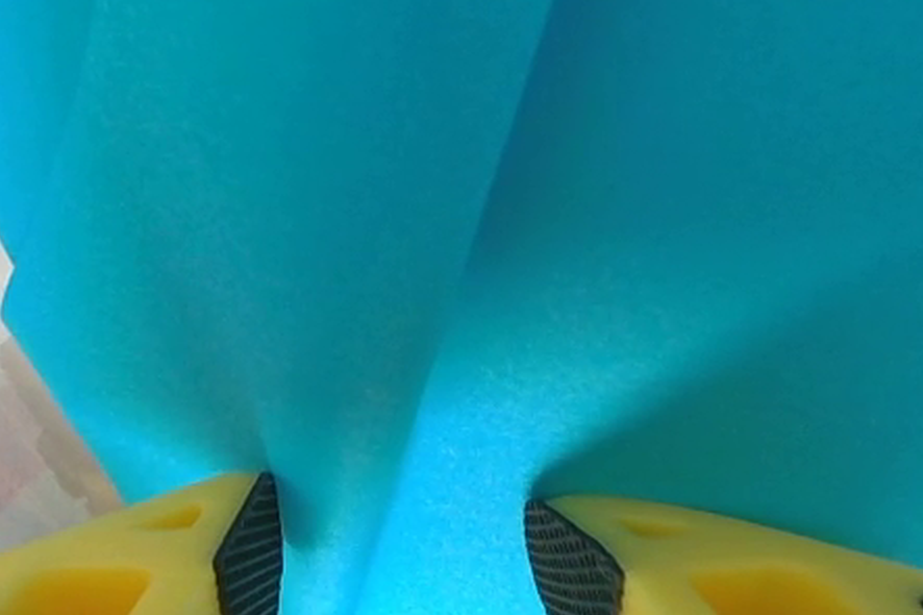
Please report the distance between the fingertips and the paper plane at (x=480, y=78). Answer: ~55 millimetres
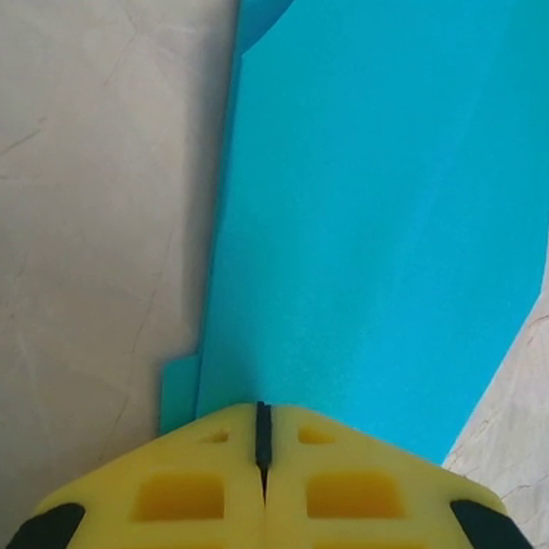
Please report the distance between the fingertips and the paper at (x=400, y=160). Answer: ~52 millimetres
